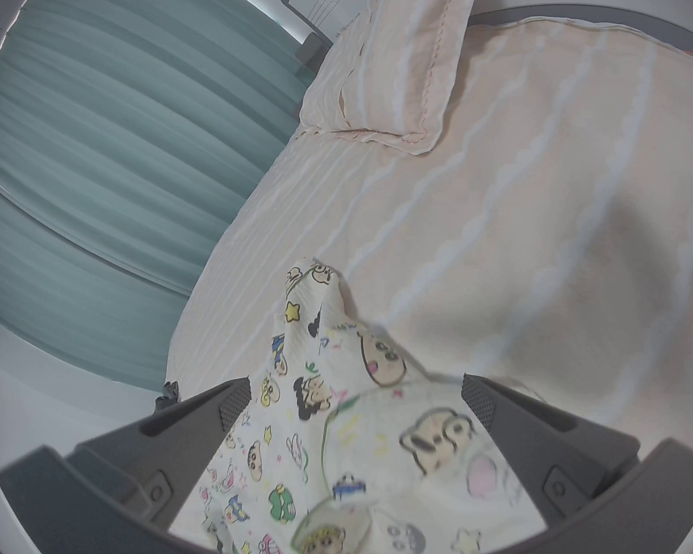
The estimated depth of the spot at <485, 164> from the camera is 17.5 cm.
As for the spot at <270, 154> and the spot at <431, 195>, the farther away is the spot at <270, 154>.
The spot at <290, 199> lies at roughly 49.7 cm from the camera.
Of the spot at <375, 361> and the spot at <384, 233>, the shallower in depth is the spot at <375, 361>.
Relative to the camera, the spot at <469, 232> sits at a depth of 16.6 cm.
